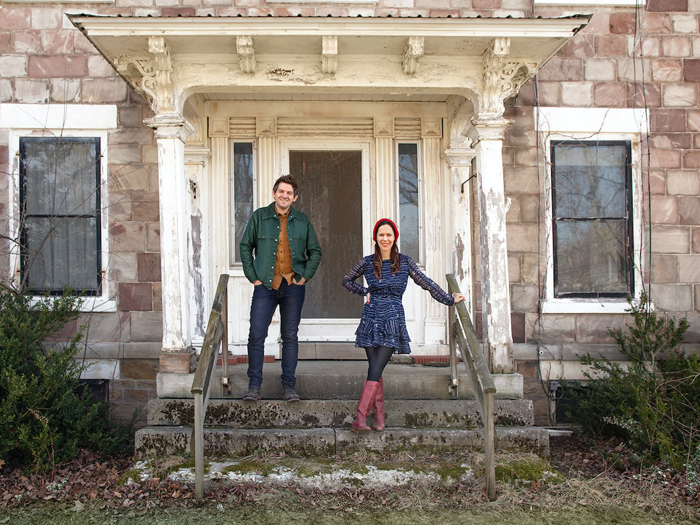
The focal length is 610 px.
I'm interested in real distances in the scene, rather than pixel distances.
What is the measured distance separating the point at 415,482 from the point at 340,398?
1.05 m

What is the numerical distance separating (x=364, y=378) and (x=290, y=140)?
2.83 meters

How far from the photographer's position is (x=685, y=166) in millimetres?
6549

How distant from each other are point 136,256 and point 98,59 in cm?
210

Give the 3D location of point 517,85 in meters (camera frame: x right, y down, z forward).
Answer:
(1.48, -1.56, 5.44)

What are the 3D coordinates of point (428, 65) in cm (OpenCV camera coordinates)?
(69, -172, 536)

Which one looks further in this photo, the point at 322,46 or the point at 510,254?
the point at 510,254

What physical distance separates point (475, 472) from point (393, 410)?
0.83 meters

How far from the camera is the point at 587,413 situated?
231 inches

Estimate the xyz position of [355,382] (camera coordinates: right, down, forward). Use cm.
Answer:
(5, 103, 528)

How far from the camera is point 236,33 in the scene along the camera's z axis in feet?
15.9

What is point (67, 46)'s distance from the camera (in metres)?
6.36

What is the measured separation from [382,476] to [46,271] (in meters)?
4.24

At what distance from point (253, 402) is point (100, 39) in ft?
10.3

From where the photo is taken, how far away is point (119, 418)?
6266 mm

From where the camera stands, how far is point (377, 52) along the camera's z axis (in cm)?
525

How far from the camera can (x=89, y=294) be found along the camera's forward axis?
6384mm

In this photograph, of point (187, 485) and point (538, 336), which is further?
point (538, 336)

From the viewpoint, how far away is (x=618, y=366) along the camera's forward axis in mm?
5588

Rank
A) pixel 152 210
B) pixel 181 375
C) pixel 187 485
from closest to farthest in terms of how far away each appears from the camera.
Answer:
1. pixel 187 485
2. pixel 181 375
3. pixel 152 210

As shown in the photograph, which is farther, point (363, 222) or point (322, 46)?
point (363, 222)

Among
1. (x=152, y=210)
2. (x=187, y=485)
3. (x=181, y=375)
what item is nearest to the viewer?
(x=187, y=485)

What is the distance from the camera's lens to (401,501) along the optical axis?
419cm
